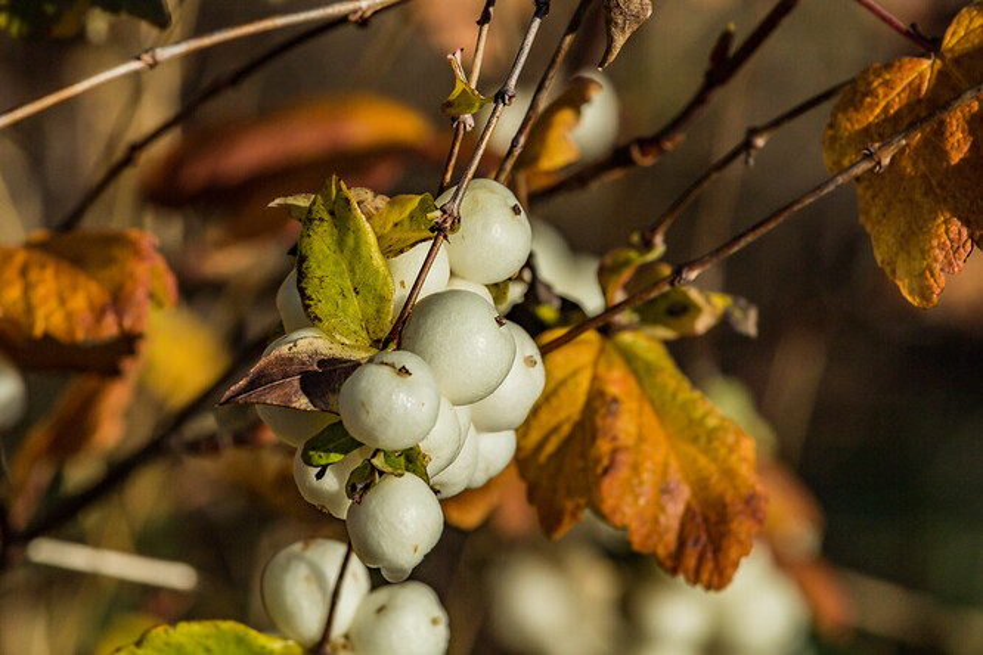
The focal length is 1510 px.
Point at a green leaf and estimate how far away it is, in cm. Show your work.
Pixel: (343, 269)
Edge pixels: (325, 185), (359, 344)
Apparent size = √((359 − 325)² + (344 − 185)²) = 163 px
Real size ≈ 1.6 cm
Depth = focal length × real size ÷ apparent size = 1510 × 1.6 ÷ 163 = 14.8 cm
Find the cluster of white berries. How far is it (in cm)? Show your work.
Pixel: (427, 390)
Edge pixels: (356, 552), (509, 192)
Apparent size = √((509 − 356)² + (552 − 192)²) = 391 px
Real size ≈ 3.9 cm
Depth = focal length × real size ÷ apparent size = 1510 × 3.9 ÷ 391 = 15.1 cm
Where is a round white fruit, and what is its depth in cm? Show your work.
Pixel: (461, 344)
Edge pixels: (424, 298), (495, 388)
Apparent size = √((495 − 424)² + (388 − 298)²) = 115 px
Real size ≈ 1.1 cm
Depth = focal length × real size ÷ apparent size = 1510 × 1.1 ÷ 115 = 14.4 cm
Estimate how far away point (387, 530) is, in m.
0.147
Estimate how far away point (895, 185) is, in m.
0.177
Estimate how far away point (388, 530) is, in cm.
14.7
